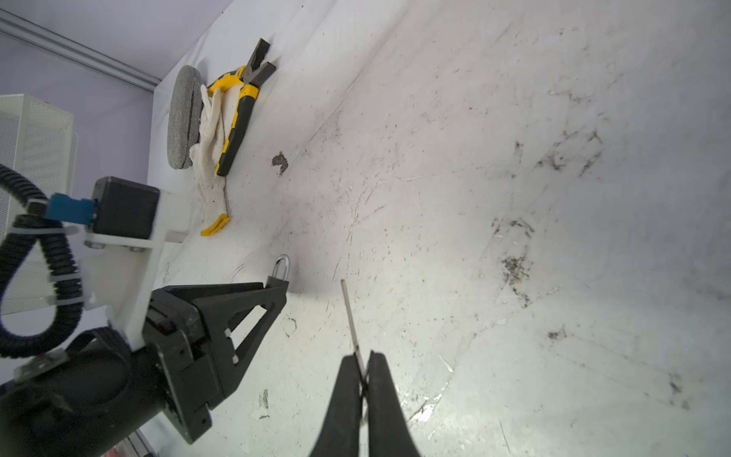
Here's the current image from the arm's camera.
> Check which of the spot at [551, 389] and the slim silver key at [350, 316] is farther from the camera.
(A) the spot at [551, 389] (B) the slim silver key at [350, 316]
B
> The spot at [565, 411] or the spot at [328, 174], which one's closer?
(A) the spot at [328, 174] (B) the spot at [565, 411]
B
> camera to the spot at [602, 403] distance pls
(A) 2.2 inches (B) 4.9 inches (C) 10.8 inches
B
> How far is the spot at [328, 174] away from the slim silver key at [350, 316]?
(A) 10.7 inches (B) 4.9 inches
B
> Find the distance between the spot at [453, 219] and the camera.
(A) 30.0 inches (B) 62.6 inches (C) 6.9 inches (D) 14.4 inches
C
